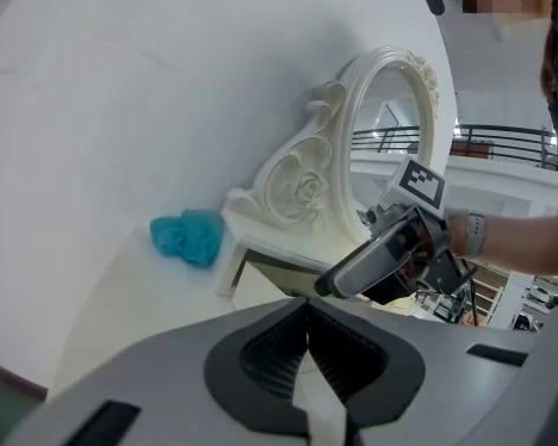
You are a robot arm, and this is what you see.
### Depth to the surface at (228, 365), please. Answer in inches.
2.0

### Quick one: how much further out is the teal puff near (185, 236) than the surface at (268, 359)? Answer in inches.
7.1

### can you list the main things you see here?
ornate white mirror, teal puff, open drawer, grippers, person's arm, watch, railing

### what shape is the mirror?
oval

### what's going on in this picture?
a gripper camera looks at a white vanity with an ornate mirror and a teal puff on it, while a person's arm reaches in with another handheld gripper.

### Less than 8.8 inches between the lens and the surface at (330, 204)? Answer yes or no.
no

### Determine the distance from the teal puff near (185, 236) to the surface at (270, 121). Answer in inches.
9.8

